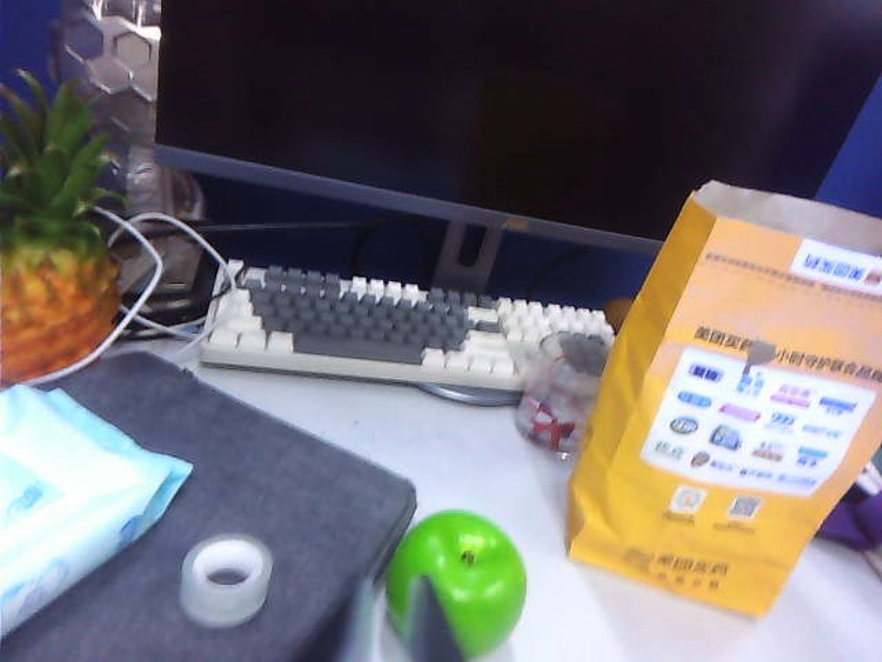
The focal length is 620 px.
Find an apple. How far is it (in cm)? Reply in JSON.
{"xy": [473, 566], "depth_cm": 34.8}
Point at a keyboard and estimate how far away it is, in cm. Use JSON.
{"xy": [290, 320], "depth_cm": 57.8}
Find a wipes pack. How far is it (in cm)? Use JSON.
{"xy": [84, 490], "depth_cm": 33.7}
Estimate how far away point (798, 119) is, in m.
0.588
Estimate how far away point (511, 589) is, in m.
0.348
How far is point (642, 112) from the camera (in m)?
0.551
